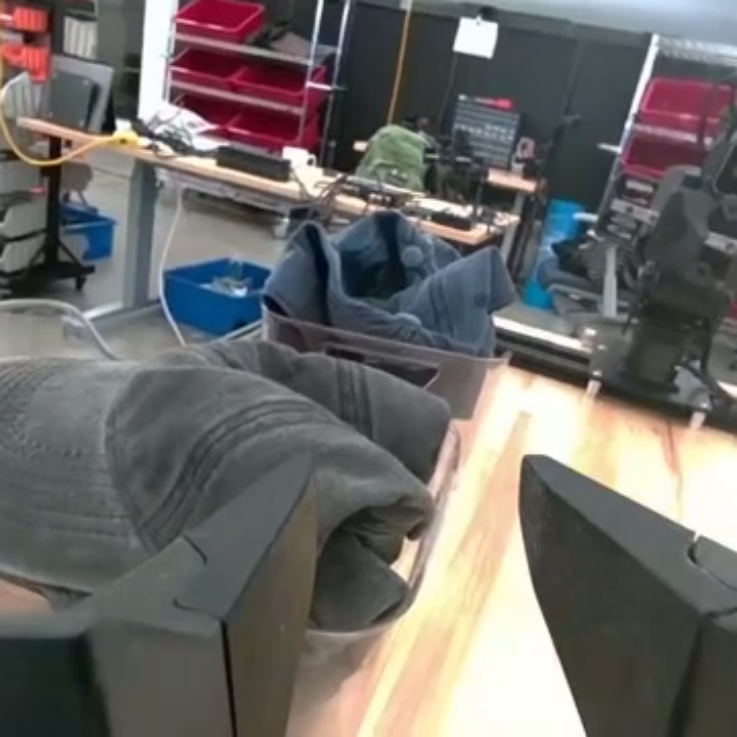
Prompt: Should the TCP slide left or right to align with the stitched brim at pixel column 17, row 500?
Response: left

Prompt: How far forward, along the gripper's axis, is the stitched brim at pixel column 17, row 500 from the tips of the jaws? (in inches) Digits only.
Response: 3.7

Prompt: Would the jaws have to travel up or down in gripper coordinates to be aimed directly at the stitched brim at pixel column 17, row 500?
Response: down

